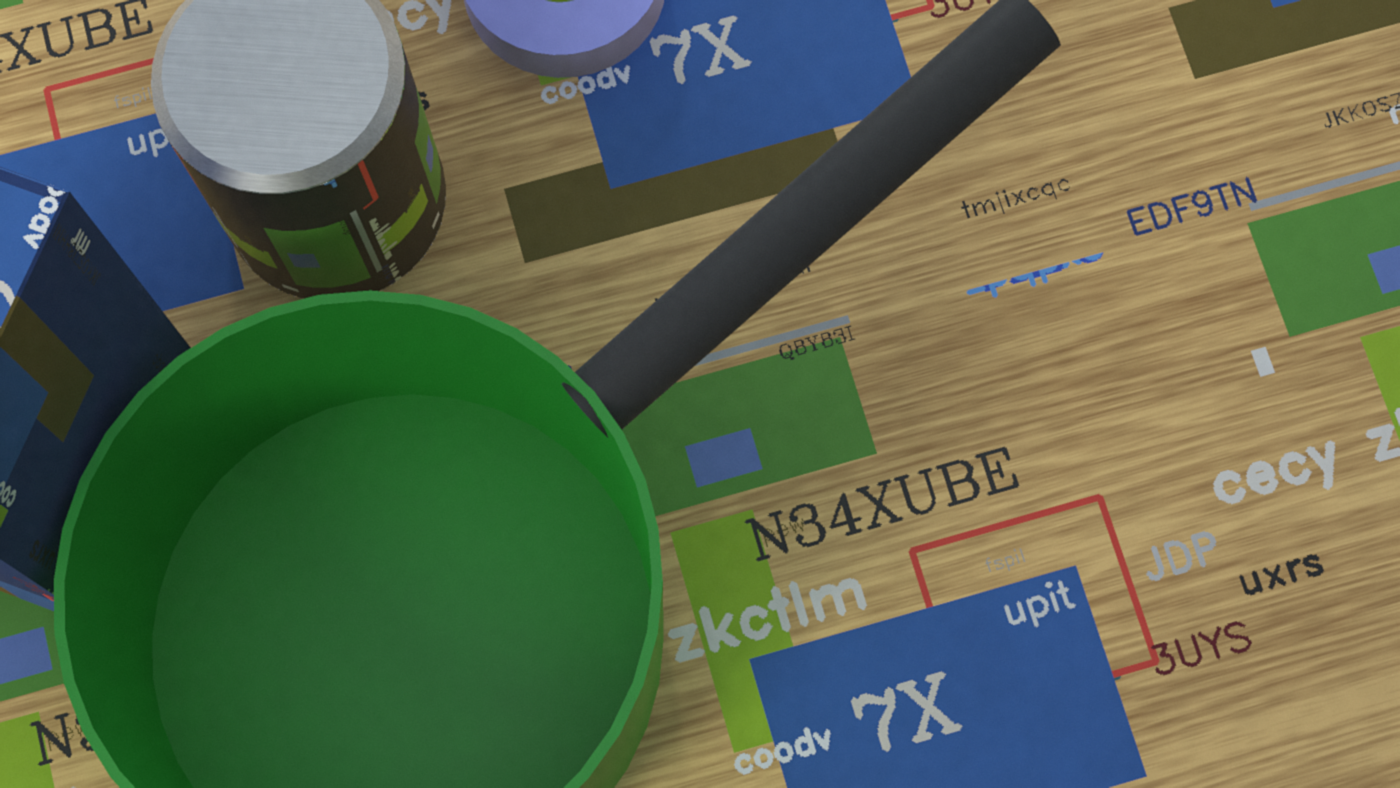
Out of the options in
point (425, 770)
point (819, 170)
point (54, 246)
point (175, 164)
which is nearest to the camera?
point (54, 246)

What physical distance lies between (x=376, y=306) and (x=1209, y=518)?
27.5 cm

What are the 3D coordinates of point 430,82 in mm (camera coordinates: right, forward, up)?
(-92, 790, 106)

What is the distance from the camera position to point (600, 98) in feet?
2.583

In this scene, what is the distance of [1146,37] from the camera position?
0.791 meters

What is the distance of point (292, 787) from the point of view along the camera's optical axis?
72.2 cm

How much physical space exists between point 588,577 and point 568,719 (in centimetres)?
4.5

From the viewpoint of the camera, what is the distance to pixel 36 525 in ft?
2.116

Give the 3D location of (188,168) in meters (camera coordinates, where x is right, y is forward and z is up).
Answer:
(-0.150, 0.679, 0.066)

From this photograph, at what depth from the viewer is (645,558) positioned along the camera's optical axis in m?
0.709

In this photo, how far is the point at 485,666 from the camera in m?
0.731

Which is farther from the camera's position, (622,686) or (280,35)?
(622,686)

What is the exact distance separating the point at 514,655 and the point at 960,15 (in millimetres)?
265

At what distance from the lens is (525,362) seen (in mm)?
682

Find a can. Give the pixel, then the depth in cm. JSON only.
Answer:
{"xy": [303, 138], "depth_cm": 66.7}

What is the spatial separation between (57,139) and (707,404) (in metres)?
0.239

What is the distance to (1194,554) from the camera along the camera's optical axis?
0.742 metres

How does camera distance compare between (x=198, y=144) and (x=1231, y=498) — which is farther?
(x=1231, y=498)
